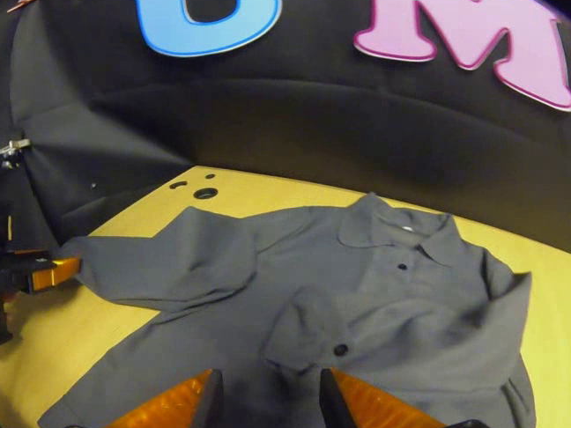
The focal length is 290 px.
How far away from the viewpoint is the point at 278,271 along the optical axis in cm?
38.4

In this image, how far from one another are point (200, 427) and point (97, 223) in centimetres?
73.8

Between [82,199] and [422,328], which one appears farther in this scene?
[82,199]

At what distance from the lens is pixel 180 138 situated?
25.15 inches

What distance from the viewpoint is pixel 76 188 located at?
603 mm

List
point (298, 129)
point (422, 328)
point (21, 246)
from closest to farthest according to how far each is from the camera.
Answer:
point (422, 328), point (298, 129), point (21, 246)

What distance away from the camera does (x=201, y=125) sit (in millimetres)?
584

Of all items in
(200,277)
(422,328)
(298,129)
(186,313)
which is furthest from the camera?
(298,129)

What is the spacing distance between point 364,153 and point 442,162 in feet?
0.486

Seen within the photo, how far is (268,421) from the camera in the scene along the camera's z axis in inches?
7.39

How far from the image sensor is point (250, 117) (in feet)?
1.733

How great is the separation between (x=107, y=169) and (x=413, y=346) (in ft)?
2.577

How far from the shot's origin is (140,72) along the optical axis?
0.490 metres

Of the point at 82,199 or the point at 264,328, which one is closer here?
the point at 264,328

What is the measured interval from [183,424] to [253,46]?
0.530 metres

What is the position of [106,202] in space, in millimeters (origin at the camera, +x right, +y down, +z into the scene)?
(-465, -50, 634)

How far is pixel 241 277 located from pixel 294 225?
15.6 cm

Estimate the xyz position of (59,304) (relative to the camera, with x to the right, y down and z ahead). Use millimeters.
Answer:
(-339, 140, 302)

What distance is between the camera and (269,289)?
1.160 ft

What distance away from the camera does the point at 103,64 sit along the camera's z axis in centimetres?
48.1

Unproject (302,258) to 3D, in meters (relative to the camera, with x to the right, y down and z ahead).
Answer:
(0.026, 0.074, 0.410)

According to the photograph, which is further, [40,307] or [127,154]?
[127,154]

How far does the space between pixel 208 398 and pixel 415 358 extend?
0.213 m
